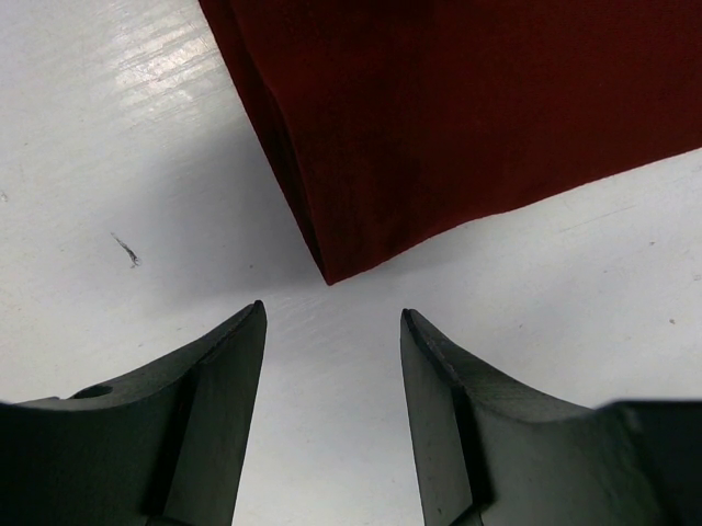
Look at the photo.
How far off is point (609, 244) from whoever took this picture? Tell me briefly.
The estimated depth of point (609, 244) from the camera is 18 centimetres.

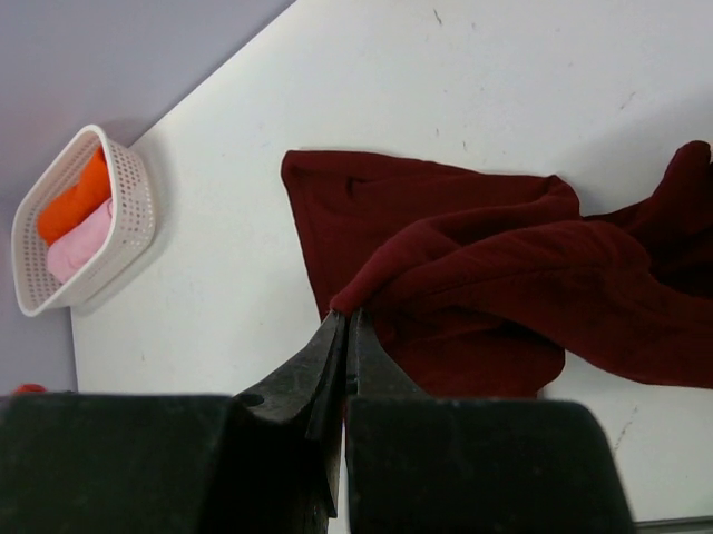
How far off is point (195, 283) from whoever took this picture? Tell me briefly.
The estimated depth of point (195, 283) from the camera is 67 centimetres.

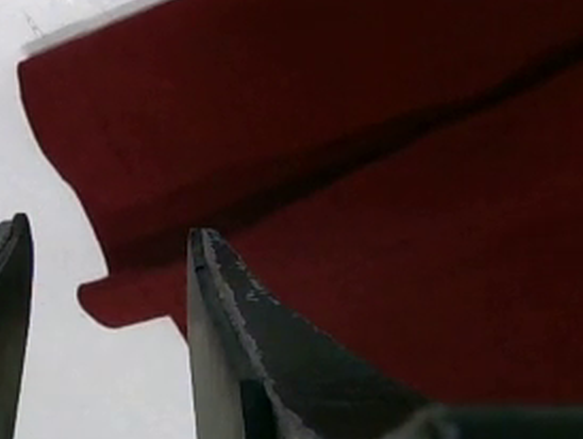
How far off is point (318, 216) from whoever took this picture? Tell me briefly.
The estimated depth of point (318, 216) from the camera is 26 centimetres.

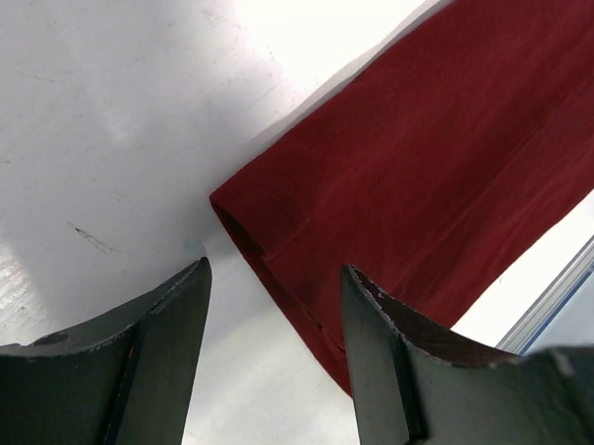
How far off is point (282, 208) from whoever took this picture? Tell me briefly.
The estimated depth of point (282, 208) from the camera is 16 centimetres.

